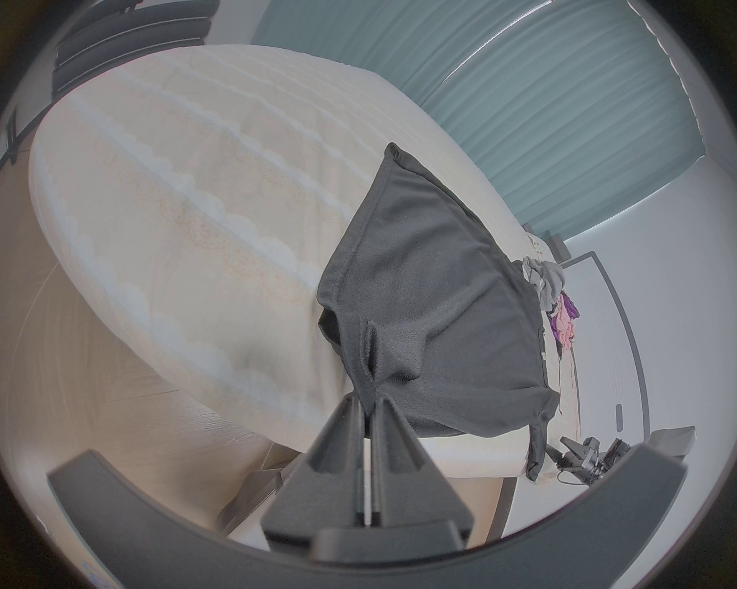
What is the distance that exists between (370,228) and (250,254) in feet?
0.34

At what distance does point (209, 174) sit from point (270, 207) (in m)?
0.06

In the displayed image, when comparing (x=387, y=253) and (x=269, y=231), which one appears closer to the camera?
(x=269, y=231)

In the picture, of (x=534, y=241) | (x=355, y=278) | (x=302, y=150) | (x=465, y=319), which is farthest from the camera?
(x=534, y=241)

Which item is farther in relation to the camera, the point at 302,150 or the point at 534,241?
the point at 534,241

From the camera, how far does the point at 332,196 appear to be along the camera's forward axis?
169mm

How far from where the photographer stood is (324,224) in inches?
5.99

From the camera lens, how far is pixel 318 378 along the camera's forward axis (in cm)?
11.1

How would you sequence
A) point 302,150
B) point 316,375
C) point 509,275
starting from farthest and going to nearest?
point 509,275
point 302,150
point 316,375

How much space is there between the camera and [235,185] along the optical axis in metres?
0.12

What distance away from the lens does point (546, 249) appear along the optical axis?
3.585 feet

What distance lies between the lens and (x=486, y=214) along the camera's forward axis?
0.50 metres

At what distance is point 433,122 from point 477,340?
1.18 meters

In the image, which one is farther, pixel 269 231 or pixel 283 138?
pixel 283 138

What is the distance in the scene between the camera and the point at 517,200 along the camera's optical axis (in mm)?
1372

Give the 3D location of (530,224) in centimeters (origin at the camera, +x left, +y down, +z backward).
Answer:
(-153.6, -65.8, -148.3)

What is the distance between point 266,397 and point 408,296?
0.13 metres

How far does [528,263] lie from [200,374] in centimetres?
88.9

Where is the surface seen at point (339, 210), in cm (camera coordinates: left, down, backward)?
(2.5, -7.4, -16.6)

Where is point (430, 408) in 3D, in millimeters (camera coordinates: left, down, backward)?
(-50, 91, -142)

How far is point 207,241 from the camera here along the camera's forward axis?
0.10m

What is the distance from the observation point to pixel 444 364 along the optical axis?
16.8 cm

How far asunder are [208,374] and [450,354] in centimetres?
18.8
